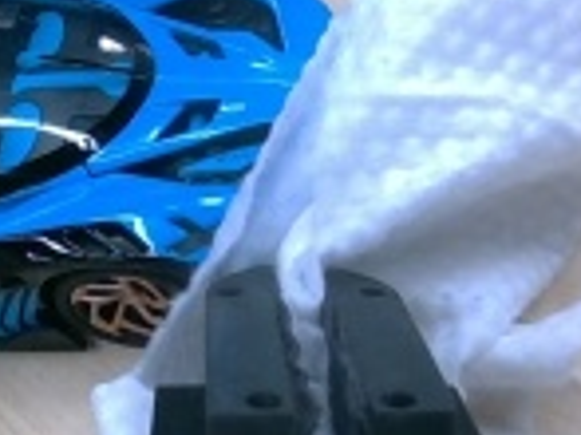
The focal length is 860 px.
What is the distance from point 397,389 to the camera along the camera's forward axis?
0.224 feet

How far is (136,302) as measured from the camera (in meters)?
0.113

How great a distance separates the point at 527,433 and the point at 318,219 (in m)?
0.037

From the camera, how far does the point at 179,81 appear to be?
0.403 ft

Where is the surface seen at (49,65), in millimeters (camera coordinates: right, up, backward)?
(-35, 22, -123)

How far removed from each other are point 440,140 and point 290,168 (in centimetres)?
1.6

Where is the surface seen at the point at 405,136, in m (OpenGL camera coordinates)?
(0.012, 0.008, -0.093)

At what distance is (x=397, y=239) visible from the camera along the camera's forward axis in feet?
0.296

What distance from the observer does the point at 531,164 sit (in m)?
0.095

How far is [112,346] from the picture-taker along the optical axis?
0.124m

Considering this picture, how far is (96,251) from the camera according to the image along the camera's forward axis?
108mm

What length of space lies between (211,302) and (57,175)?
0.039 metres

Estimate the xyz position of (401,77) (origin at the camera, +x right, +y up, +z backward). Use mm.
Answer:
(12, 15, -94)

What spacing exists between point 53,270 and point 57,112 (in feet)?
0.075

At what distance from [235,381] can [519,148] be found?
0.042m

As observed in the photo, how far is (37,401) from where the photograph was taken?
120 millimetres

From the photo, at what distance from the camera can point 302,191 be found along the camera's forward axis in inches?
3.62
